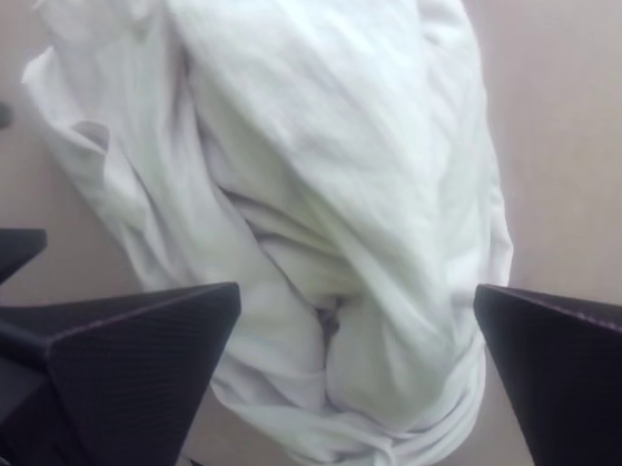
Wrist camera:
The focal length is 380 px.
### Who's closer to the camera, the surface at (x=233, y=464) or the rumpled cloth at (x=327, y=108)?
That's the rumpled cloth at (x=327, y=108).

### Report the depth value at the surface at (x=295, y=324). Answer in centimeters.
Roughly 14.6 cm from the viewpoint.

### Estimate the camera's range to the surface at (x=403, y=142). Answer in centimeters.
Close to 8.9 cm.

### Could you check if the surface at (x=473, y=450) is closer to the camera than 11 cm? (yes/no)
No

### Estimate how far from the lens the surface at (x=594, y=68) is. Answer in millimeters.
I'd estimate 128 mm.

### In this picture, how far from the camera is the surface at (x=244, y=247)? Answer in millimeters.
It's 132 mm away.

